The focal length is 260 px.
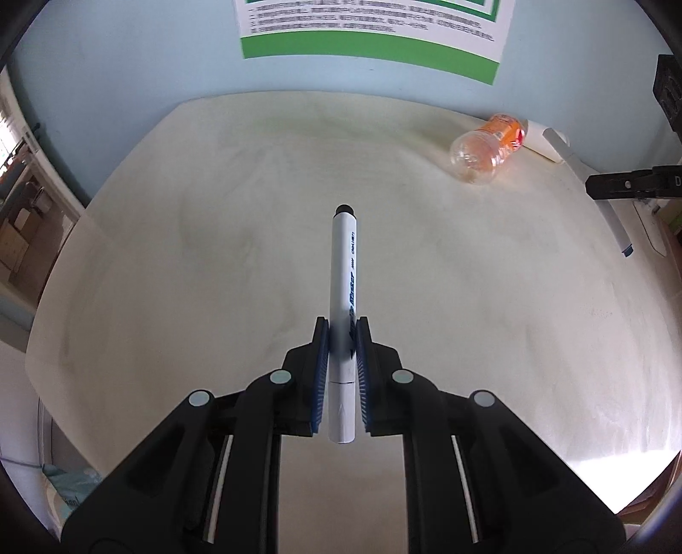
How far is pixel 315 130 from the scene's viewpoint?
13.58 inches

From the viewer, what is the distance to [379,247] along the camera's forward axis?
246 millimetres

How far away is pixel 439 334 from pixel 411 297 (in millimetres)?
40

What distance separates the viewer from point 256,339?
0.665ft

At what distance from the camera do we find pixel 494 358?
19.3cm

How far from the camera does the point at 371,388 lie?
0.07 metres

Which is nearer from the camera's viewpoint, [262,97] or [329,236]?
[329,236]

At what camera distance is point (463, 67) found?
1.067 feet

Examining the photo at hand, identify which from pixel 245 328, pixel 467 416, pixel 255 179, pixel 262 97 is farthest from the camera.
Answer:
pixel 262 97

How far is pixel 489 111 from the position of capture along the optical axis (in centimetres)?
38.4

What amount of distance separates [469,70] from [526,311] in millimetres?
416

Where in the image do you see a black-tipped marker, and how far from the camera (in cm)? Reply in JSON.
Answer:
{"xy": [342, 298], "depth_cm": 12.2}

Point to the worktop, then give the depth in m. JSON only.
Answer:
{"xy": [212, 255], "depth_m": 0.240}

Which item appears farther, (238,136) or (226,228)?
(238,136)

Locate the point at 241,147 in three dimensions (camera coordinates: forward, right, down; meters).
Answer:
(0.328, -0.145, -0.174)

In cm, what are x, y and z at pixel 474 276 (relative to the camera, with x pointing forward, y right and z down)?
(23.2, 12.8, 0.7)

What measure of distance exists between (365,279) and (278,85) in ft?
1.53

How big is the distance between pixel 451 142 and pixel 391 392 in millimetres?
384

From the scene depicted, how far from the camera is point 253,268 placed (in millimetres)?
234
